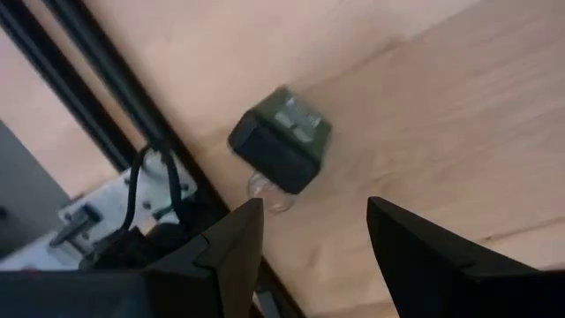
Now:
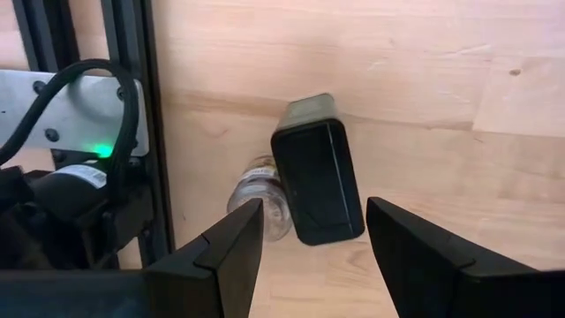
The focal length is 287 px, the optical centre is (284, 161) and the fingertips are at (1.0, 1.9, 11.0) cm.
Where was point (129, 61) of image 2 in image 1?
[157, 139]
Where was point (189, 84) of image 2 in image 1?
[200, 131]
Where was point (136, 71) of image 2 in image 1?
[164, 142]
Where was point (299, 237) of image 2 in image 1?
[291, 192]
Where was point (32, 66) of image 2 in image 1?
[118, 171]
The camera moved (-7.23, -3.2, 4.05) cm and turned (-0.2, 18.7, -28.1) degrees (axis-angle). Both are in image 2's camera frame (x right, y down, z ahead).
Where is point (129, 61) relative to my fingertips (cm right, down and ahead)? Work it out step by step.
Match in image 1: (157, 139)
Lens distortion: small
With the camera's turn undone = (157, 139) rotated by (0.2, -18.7, 28.1) degrees = (59, 37)
Parallax in x = 59 - 129 = -70 px
Pixels from centre = 59 - 284 = -225 px
Depth = (focal length * move right - pixels from centre * move ahead) / parallax = (287 * (-7.23) - (-225) * 4.05) / (-70) = (-2075.01 - (-911.25)) / (-70) = -1163.76 / (-70) = 16.6 cm
Right of the camera: about -9.1 cm
Down from the camera: about -5.9 cm
Offset = (right, down, depth) - fingertips = (-9.1, -5.9, 16.6) - (1.0, 1.9, 11.0) = (-10.1, -7.8, 5.6) cm
Is that point where the fingertips would close? no
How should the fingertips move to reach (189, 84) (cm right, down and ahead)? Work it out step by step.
Match in image 1: (200, 131)
Lens distortion: small
With the camera's turn undone = (200, 131) rotated by (0.2, -18.7, 28.1) degrees = (118, 59)
Parallax in x = 118 - 189 = -71 px
Pixels from centre = 118 - 284 = -166 px
Depth = (focal length * move right - pixels from centre * move ahead) / parallax = (287 * (-7.23) - (-166) * 4.05) / (-71) = (-2075.01 - (-672.3)) / (-71) = -1402.71 / (-71) = 19.8 cm
Right of the camera = (x - centre x) * depth / focal length = (189 - 284) * 19.8 / 287 = -6.6 cm
Down from the camera = (y - centre y) * depth / focal length = (84 - 161) * 19.8 / 287 = -5.3 cm
Offset = (right, down, depth) - fingertips = (-6.6, -5.3, 19.8) - (1.0, 1.9, 11.0) = (-7.6, -7.2, 8.8) cm
Is that point where the fingertips would close? no
